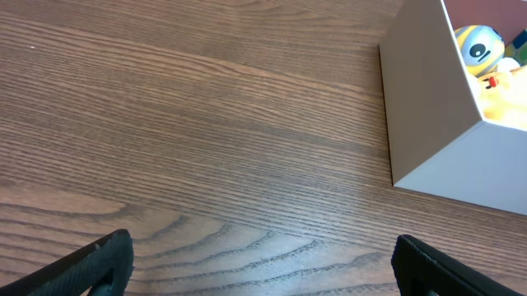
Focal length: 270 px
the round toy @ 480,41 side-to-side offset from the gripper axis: Right 21 centimetres.
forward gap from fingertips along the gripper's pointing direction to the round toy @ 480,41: 21 centimetres.
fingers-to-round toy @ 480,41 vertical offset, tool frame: Up 5 centimetres.
